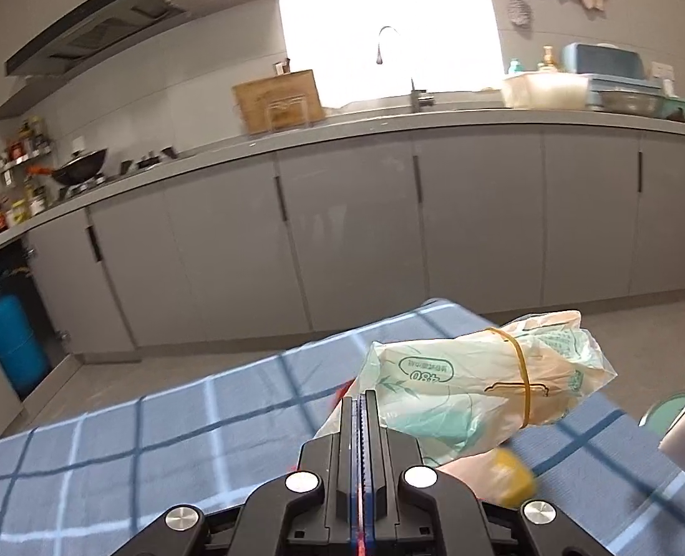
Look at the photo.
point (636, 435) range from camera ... 10.5 in
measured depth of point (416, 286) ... 51.0 in
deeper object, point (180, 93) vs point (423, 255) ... point (180, 93)
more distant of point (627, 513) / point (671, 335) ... point (671, 335)
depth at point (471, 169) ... 44.1 in
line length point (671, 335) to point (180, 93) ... 93.1 in
